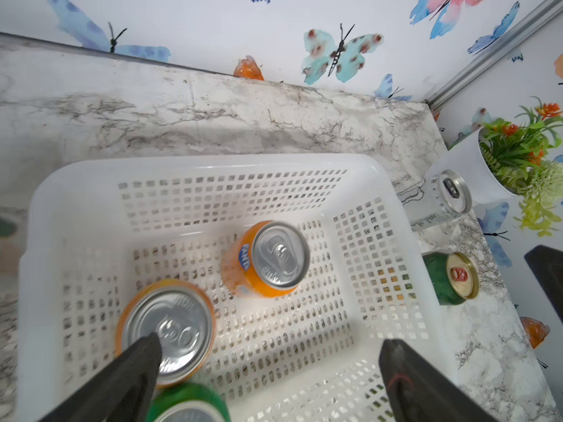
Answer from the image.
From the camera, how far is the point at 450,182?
294 millimetres
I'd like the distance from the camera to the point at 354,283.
336 millimetres
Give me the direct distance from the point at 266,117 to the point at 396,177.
283 millimetres
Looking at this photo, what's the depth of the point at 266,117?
402 millimetres
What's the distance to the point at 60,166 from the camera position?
251 millimetres
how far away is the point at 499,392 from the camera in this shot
422 millimetres
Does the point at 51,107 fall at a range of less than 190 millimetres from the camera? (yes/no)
No
